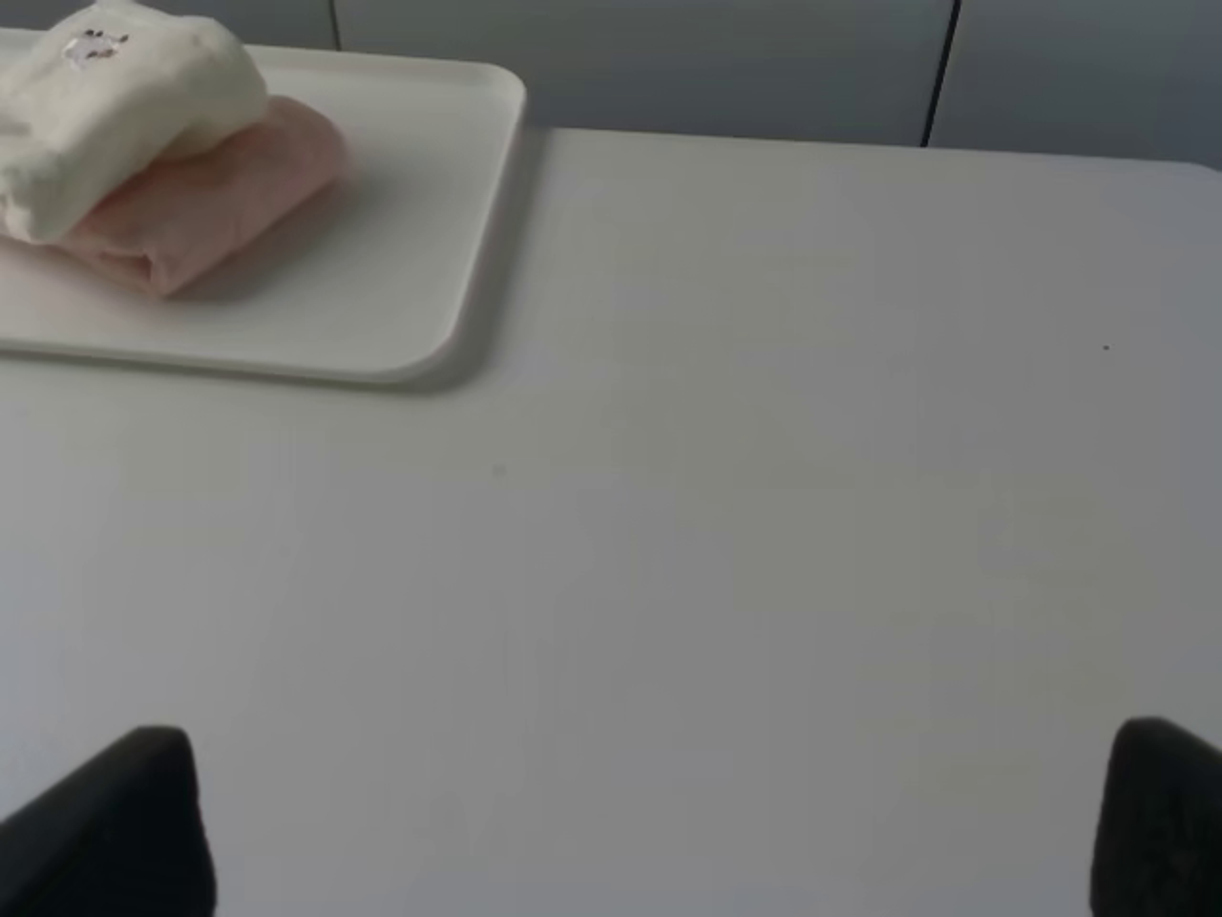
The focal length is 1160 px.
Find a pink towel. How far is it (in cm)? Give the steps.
Location: (184, 214)
Edges: (102, 270), (328, 120)
Size in the image = sqrt((328 - 102)**2 + (270 - 120)**2) = 271 px
Real size ~ 13.3 cm
Depth = focal length * real size / size in the image = 1160 * 13.3 / 271 = 56.9 cm
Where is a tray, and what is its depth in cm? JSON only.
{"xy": [354, 291], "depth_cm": 54.7}
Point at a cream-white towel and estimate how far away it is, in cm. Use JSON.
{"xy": [128, 86], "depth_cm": 49.2}
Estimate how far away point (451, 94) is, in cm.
65.1
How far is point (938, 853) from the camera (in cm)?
37.9
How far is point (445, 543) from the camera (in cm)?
44.9
